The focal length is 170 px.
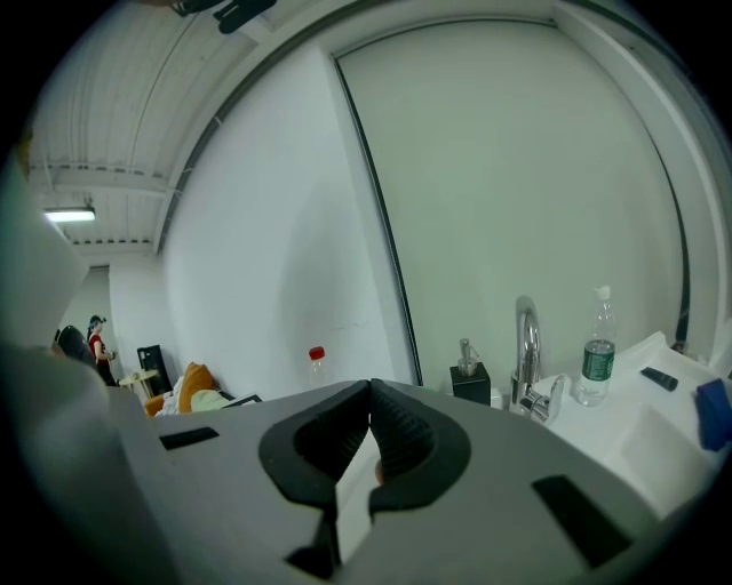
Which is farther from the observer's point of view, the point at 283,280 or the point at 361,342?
the point at 283,280

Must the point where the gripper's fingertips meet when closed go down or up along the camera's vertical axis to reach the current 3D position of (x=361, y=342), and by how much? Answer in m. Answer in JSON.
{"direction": "down", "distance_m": 0.074}

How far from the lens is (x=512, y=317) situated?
0.416 metres

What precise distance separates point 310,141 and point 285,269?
1.462 ft

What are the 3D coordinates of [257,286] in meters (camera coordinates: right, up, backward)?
(-0.427, 0.026, -0.606)

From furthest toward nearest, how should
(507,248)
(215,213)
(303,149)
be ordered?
(215,213) → (303,149) → (507,248)

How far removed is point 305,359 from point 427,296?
0.436 metres

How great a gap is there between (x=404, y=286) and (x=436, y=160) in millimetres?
429

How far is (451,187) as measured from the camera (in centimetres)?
45.2

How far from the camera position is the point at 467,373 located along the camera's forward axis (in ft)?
0.900

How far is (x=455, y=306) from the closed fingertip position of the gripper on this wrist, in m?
0.460

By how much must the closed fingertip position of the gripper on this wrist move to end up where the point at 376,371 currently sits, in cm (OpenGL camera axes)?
(3.0, -15.1, -31.6)

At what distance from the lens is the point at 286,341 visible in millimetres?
561

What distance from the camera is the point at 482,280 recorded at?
0.446 meters

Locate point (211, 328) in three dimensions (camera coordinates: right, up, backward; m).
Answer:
(-1.052, -0.239, -0.913)

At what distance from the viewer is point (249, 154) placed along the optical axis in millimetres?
609

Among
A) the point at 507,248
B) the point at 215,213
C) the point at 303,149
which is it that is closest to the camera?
the point at 507,248

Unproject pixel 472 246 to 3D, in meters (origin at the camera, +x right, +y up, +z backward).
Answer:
(0.304, 0.136, -0.447)

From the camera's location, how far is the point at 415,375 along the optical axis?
0.541 m

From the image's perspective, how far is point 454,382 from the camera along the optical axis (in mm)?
268

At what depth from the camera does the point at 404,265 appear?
527 millimetres

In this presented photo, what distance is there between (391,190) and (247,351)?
918 millimetres

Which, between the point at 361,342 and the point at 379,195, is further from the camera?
the point at 379,195

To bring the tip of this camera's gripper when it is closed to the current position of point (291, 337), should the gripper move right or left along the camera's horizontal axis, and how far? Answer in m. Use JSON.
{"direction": "left", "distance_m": 0.253}

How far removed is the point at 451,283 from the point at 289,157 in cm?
69.9

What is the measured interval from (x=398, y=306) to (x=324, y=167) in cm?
48.0

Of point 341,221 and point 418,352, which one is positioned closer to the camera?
point 341,221
